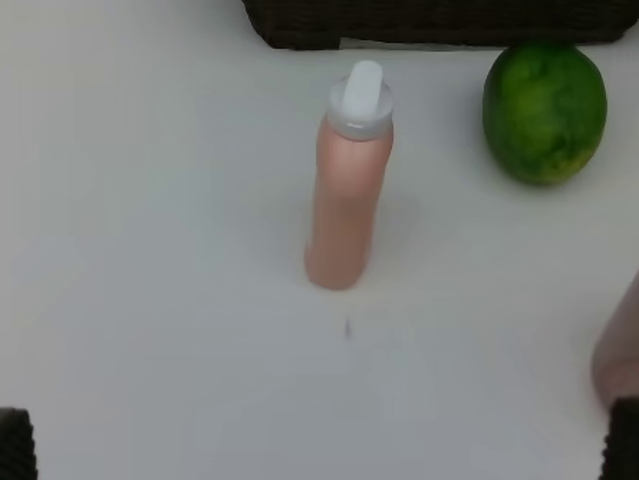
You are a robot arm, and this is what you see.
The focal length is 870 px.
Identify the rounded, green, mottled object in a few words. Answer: A green fruit, like a small watermelon
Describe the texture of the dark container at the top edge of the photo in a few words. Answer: Woven, wicker-like
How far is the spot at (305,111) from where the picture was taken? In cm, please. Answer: approx. 50 centimeters
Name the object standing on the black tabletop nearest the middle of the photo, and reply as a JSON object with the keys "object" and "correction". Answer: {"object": "bottle", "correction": "The tabletop is white, not black, and the bottle appears to be lying on it."}
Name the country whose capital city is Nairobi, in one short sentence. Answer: Nairobi is the capital of Kenya.
